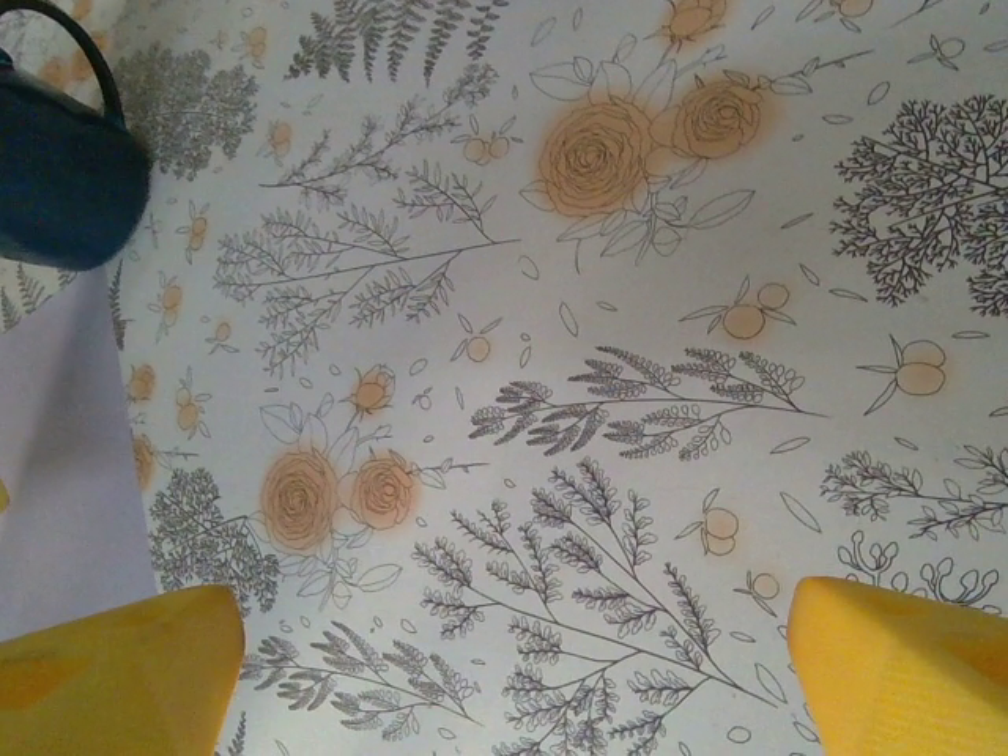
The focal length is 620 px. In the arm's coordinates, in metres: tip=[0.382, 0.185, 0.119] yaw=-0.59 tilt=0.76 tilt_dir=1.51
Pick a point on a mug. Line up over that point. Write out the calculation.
Mug: pixel (65, 174)
Where the gripper would land: (663, 555)
Offset right in the image ≈ -0.249 m
Offset up in the image ≈ 0.168 m
Image right, in the arm's axes = (cos(yaw), sin(yaw)) = (cos(-0.59), sin(-0.59)) = (0.831, -0.556)
Image up, in the arm's axes = (-sin(yaw), cos(yaw)) = (0.556, 0.831)
Move = offset right × image right + offset up × image up = -0.249 × (0.831, -0.556) + 0.168 × (0.556, 0.831) = (-0.114, 0.278) m
Goal = tip + move = (0.382, 0.185) + (-0.114, 0.278) = (0.268, 0.463) m
Length of the move = √((-0.114)² + 0.278²) = 0.300 m
Lined up before the move (within 0.02 m)? 0.300 ≥ 0.02, so no
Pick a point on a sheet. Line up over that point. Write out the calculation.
Sheet: pixel (65, 457)
Where the gripper would land: (663, 555)
Offset right in the image ≈ -0.304 m
Offset up in the image ≈ 0.044 m
Image right, in the arm's axes = (cos(yaw), sin(yaw)) = (cos(-0.59), sin(-0.59)) = (0.831, -0.556)
Image up, in the arm's axes = (-sin(yaw), cos(yaw)) = (0.556, 0.831)
Move = offset right × image right + offset up × image up = -0.304 × (0.831, -0.556) + 0.044 × (0.556, 0.831) = (-0.228, 0.206) m
Goal = tip + move = (0.382, 0.185) + (-0.228, 0.206) = (0.154, 0.391) m
Length of the move = √((-0.228)² + 0.206²) = 0.307 m
Lined up before the move (within 0.02 m)? 0.307 ≥ 0.02, so no
